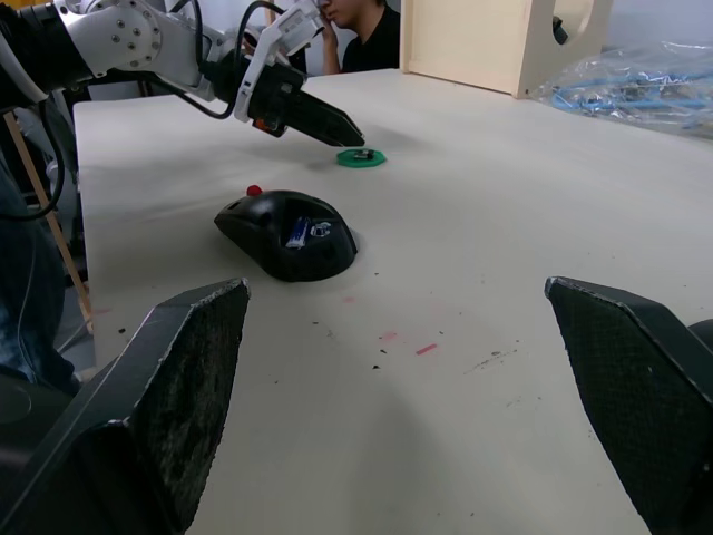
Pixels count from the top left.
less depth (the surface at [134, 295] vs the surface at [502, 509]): the surface at [502, 509]
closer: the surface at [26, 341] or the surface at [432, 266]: the surface at [432, 266]
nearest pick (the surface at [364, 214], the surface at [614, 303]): the surface at [614, 303]
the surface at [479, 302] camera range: 24 centimetres
